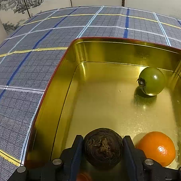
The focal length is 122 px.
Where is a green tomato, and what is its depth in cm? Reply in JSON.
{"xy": [151, 81], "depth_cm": 13.4}
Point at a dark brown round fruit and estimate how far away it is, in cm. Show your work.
Pixel: (103, 147)
Edge pixels: (84, 149), (122, 149)
Size in the image = 122 - 84 = 38 px
Actual size ≈ 3.4 cm
Depth = focal length * actual size / size in the image = 122 * 3.4 / 38 = 10.9 cm
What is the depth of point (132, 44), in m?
0.149
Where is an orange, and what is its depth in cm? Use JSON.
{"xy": [156, 149], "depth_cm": 9.5}
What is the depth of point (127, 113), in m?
0.147
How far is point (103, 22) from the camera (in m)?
0.278
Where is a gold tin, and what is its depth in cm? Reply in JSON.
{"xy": [121, 51], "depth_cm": 16.4}
